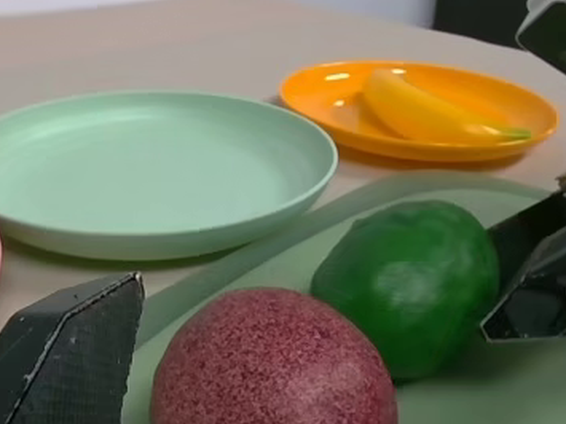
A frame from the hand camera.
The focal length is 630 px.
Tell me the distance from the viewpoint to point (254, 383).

13.5 centimetres

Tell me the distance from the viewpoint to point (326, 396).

13.6 centimetres

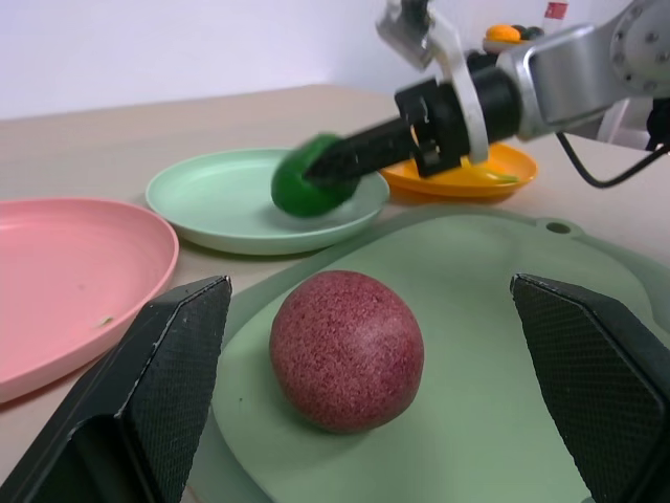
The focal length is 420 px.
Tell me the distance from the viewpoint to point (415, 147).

26.2 centimetres

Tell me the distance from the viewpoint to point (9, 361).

18.9 centimetres

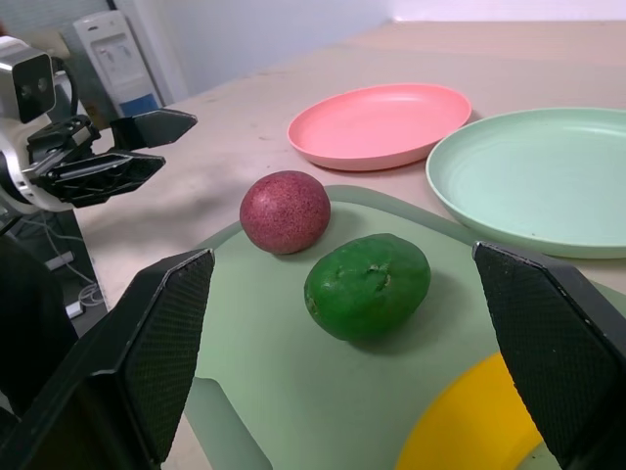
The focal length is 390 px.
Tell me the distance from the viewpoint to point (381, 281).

18.8 centimetres

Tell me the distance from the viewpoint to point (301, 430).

18.1 centimetres

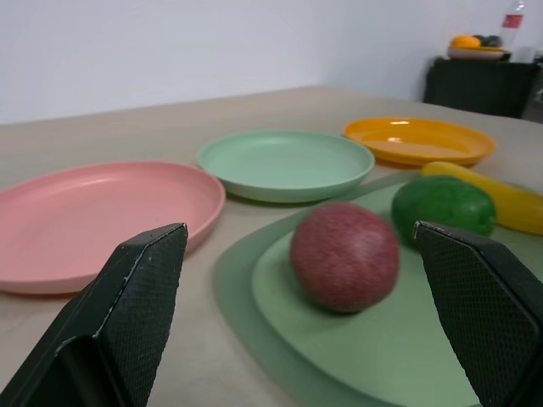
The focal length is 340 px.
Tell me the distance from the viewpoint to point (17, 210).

29.5 centimetres

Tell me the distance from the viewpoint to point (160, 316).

7.8 centimetres

